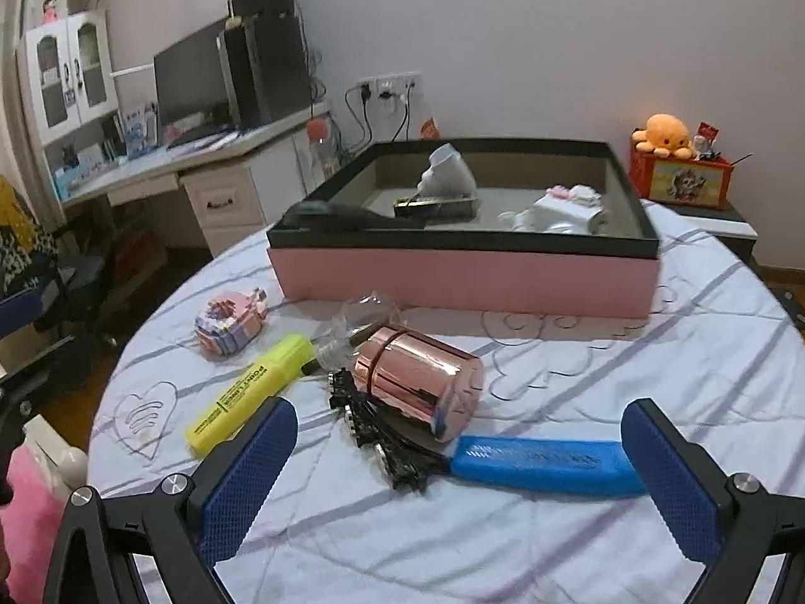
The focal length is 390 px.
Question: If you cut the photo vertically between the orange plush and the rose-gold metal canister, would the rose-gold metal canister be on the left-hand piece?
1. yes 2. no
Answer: 1.

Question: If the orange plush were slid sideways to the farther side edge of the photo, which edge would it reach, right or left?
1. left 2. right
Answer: 1.

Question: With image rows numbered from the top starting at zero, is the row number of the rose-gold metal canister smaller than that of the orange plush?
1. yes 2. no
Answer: 2.

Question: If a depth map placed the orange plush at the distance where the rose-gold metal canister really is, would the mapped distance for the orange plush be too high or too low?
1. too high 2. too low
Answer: 2.

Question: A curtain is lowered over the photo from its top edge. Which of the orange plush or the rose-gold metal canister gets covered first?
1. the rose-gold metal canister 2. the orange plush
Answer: 2.

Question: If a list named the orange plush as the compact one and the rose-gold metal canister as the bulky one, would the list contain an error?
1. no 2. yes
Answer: 2.

